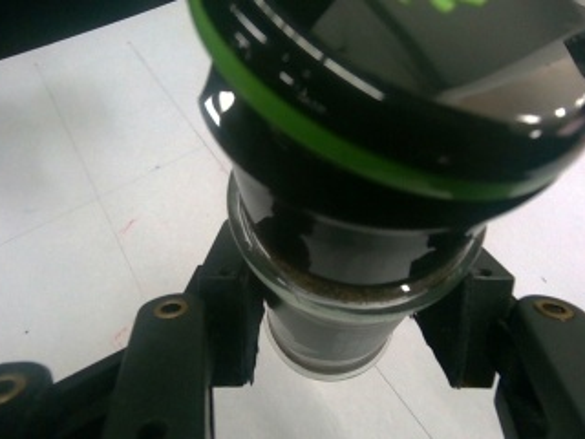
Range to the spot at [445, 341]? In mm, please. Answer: 83 mm, roughly.
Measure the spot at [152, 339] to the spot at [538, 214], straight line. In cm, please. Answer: I get 27.5 cm.
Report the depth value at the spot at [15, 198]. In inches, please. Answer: Somewhere near 12.3 in.
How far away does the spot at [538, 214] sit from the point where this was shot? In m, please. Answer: I'd estimate 0.262 m.
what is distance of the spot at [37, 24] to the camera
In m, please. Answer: About 0.466 m.
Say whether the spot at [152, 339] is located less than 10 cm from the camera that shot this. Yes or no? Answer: Yes.
